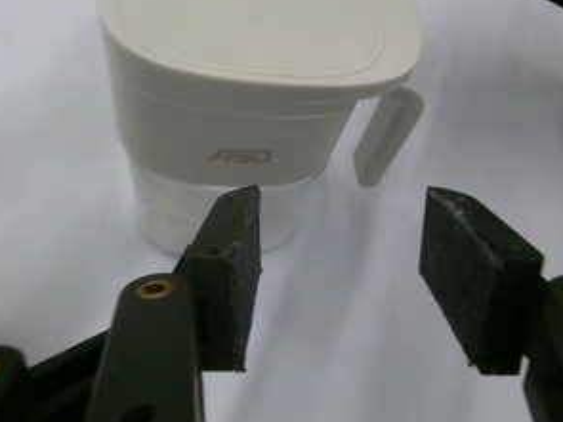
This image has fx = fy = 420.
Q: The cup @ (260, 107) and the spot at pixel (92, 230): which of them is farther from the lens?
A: spot at pixel (92, 230)
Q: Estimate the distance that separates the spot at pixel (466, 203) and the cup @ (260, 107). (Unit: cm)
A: 5.6
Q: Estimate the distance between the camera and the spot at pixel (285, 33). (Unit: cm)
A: 10.9
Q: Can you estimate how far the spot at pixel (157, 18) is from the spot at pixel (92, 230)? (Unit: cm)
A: 11.6
